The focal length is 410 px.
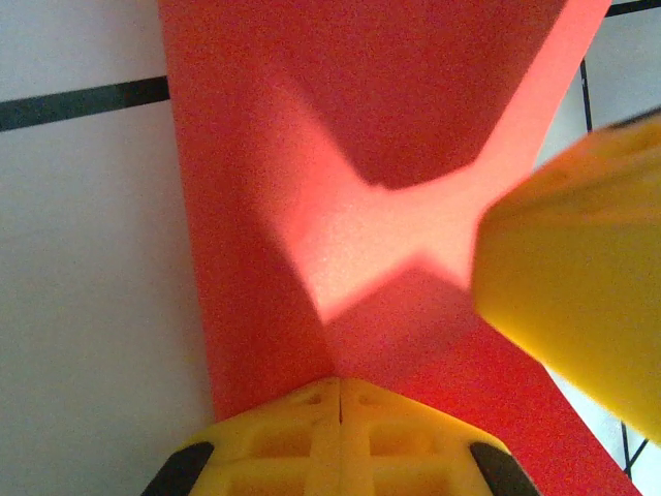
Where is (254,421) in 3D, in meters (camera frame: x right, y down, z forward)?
(-0.013, 0.030, 0.072)

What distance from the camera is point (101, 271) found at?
0.068 m

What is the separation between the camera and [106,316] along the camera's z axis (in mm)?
68

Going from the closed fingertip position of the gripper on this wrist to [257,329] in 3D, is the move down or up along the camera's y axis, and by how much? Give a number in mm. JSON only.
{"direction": "up", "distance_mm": 18}

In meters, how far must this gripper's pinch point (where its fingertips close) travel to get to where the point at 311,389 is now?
0.012

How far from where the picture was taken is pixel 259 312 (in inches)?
3.30

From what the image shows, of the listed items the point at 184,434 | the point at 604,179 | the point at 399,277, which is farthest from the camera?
the point at 399,277

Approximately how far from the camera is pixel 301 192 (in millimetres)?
85

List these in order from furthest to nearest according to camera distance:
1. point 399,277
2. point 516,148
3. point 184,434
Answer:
point 516,148, point 399,277, point 184,434

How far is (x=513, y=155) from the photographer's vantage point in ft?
0.420

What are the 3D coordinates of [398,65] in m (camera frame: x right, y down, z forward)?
(0.016, -0.043, 0.094)

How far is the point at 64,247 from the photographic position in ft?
0.211

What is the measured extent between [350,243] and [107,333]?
2.07 inches

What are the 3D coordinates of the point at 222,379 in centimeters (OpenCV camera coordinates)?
(-2.1, 2.6, 8.1)

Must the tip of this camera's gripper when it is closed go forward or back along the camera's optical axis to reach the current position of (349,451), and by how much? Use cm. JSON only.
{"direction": "back", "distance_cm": 3.1}

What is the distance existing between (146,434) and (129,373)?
12 mm

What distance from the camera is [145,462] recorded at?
73 mm

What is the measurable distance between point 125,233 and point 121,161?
12mm

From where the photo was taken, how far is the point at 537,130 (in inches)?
5.27

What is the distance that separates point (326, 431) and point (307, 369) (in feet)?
0.078

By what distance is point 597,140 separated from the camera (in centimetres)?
7.3

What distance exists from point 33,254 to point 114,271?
0.012 m

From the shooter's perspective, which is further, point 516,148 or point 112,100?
point 516,148

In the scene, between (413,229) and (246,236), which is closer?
(246,236)

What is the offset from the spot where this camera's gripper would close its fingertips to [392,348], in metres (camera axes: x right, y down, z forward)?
(0.015, -0.009, 0.012)

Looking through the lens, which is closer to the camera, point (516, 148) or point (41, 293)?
point (41, 293)

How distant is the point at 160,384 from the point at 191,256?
0.024 metres
